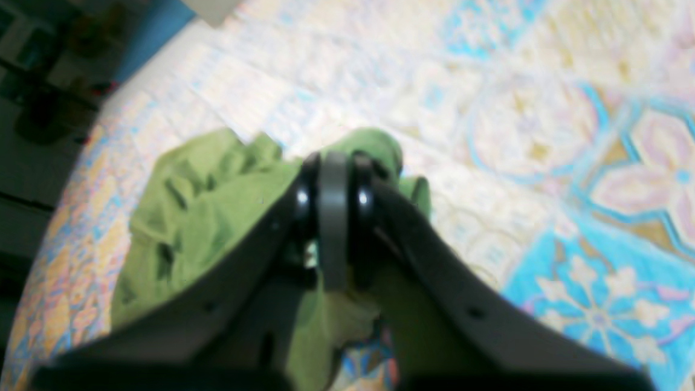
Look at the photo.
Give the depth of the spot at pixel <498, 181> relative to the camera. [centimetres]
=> 23.6 centimetres.
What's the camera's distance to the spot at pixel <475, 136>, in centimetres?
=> 26.1 centimetres.
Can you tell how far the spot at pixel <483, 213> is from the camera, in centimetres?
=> 23.4 centimetres.
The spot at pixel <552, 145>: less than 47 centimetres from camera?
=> Yes.
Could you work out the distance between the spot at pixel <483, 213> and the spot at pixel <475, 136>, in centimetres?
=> 6.5 centimetres.
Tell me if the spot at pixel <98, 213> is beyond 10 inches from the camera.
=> Yes.
